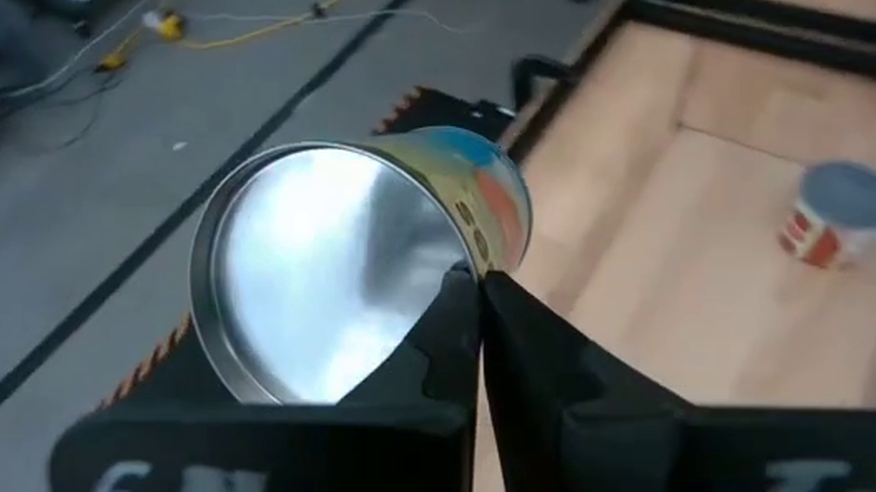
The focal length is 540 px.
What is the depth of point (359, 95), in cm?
211.5
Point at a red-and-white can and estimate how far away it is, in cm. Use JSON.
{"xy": [850, 201], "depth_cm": 39.1}
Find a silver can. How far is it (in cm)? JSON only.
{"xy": [341, 223], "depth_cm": 13.3}
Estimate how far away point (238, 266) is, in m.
0.137
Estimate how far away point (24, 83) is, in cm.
261.6
